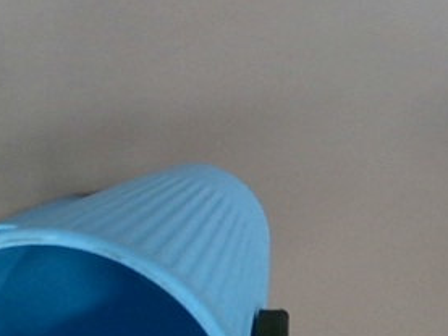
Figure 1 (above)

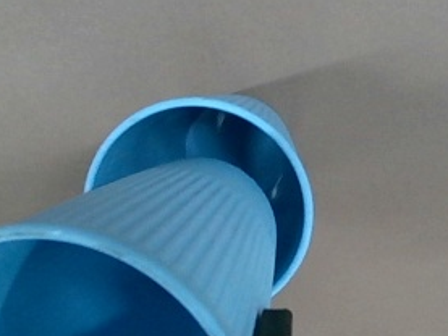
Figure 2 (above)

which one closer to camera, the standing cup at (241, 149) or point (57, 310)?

point (57, 310)

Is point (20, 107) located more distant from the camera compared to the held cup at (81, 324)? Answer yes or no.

Yes

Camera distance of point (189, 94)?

The depth is 32.3 centimetres.

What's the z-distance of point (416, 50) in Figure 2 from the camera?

The depth is 30.3 centimetres.

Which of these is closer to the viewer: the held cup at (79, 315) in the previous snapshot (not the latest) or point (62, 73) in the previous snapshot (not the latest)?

The nearer one is the held cup at (79, 315) in the previous snapshot (not the latest).

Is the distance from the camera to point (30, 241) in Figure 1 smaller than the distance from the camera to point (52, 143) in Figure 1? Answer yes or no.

Yes

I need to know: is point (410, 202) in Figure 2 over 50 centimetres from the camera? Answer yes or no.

No

